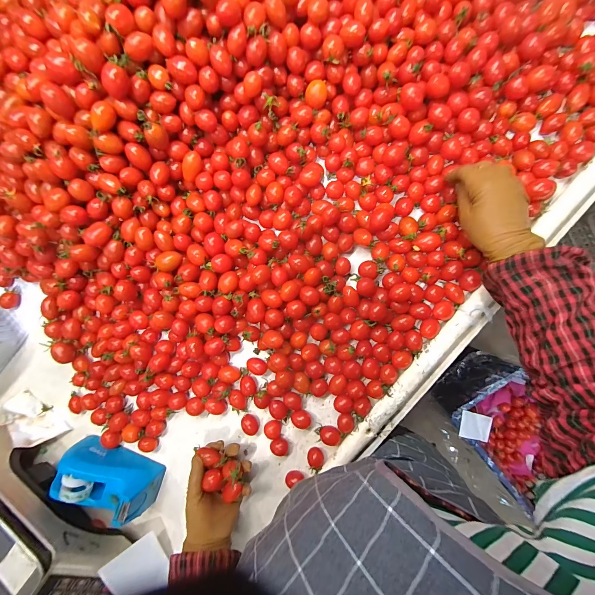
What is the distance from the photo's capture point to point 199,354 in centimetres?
42.1

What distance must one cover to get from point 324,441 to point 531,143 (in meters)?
0.494

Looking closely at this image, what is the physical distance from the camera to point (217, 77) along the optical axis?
37.5 cm

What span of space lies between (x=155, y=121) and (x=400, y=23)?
345 millimetres

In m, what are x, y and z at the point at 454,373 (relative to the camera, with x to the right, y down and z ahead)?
(0.482, 0.234, 0.895)

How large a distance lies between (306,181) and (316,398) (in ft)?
1.033

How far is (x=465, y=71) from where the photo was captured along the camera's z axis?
1.233 ft

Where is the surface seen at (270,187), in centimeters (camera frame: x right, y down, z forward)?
(-3.9, -15.6, 41.3)

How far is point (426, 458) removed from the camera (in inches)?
16.34

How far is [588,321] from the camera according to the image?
270 mm

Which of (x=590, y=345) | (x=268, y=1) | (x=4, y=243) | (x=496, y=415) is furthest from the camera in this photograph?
(x=496, y=415)

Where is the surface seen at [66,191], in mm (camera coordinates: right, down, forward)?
(-312, -144, 395)

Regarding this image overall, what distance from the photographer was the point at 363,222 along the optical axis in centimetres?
41.8

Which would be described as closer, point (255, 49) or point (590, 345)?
point (590, 345)

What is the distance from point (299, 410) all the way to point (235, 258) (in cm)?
24.0

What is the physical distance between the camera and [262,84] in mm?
377

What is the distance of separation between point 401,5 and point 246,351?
1.704ft

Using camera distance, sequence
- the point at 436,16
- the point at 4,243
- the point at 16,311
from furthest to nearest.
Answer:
the point at 16,311 → the point at 4,243 → the point at 436,16

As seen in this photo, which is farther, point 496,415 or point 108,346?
point 496,415

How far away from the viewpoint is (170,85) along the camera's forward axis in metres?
0.369

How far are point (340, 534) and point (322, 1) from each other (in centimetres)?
55.8

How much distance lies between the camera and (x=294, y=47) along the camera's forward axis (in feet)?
1.232

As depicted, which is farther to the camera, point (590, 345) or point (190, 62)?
point (190, 62)
